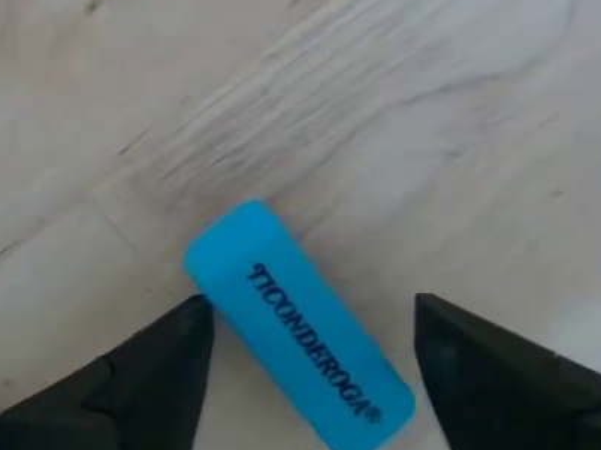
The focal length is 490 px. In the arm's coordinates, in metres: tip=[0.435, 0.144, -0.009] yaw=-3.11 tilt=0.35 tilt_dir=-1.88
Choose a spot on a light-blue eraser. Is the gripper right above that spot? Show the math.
Light-blue eraser: at (296, 355)
Going straight down, the gripper lands at: (308, 310)
Gap right in the image ≈ -0.006 m
Gap up in the image ≈ -0.004 m
Image right, in the arm's axes = (cos(yaw), sin(yaw)) = (cos(-3.11), sin(-3.11)) = (-1.000, -0.032)
Image up, in the arm's axes = (-sin(yaw), cos(yaw)) = (0.032, -1.000)
Move = gap right · image right + gap up · image up = -0.006 · (-1.000, -0.032) + (-0.004) · (0.032, -1.000) = (0.006, 0.004) m
New position = tip + move = (0.435, 0.144) + (0.006, 0.004) = (0.441, 0.148) m
Length of the move = √(0.006² + 0.004²) = 0.007 m
Lined up (within 0.02 m)? 0.007 < 0.02, so yes
